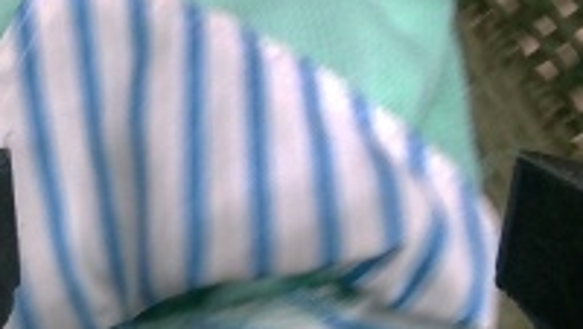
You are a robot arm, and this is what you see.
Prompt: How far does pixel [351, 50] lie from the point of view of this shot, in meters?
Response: Roughly 0.183 meters.

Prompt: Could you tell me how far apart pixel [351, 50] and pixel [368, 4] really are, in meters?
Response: Close to 0.019 meters.

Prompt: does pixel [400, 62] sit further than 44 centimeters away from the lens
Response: No.

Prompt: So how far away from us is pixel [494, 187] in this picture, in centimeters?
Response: That's 20.3 centimeters.

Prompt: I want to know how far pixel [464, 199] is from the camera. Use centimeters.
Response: It's 15.6 centimeters away.

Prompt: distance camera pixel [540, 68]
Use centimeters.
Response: The depth is 20.8 centimeters.

